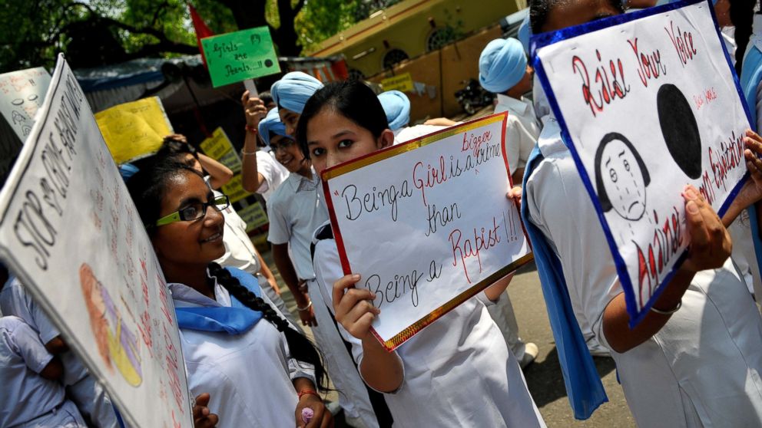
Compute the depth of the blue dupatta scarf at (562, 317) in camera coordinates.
That's 1.75 meters.
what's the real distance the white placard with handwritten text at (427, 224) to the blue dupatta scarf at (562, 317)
0.32 meters
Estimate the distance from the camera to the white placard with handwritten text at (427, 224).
Roughly 1.73 meters.
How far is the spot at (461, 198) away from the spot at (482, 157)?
The distance is about 0.12 meters.
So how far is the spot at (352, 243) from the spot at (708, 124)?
Looks like 0.67 meters.
